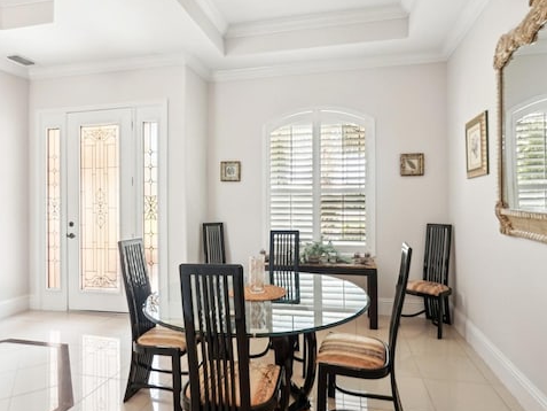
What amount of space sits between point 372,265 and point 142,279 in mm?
2492

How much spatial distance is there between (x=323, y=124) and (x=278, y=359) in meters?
3.18

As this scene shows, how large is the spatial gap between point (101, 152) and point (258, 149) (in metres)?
1.95

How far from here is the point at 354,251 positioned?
4.46 meters

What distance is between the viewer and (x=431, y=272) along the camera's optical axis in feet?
13.4

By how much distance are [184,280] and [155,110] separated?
3385 millimetres

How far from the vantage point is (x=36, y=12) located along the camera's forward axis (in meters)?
3.58

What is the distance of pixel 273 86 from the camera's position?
15.5ft

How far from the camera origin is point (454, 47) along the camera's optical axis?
3958 millimetres

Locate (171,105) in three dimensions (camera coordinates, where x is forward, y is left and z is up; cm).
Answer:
(434, 120, 117)

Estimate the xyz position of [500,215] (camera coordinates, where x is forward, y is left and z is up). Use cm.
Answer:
(266, -165, -7)

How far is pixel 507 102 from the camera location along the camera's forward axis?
2.60 metres

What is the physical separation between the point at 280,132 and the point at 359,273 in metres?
2.01

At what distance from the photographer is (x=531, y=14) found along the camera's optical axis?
223 cm

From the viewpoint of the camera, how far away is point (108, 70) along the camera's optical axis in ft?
14.9

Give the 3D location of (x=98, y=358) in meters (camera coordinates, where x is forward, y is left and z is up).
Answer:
(3.16, 1.54, -1.34)

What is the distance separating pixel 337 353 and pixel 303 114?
3.25m

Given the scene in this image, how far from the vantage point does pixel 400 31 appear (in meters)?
3.91
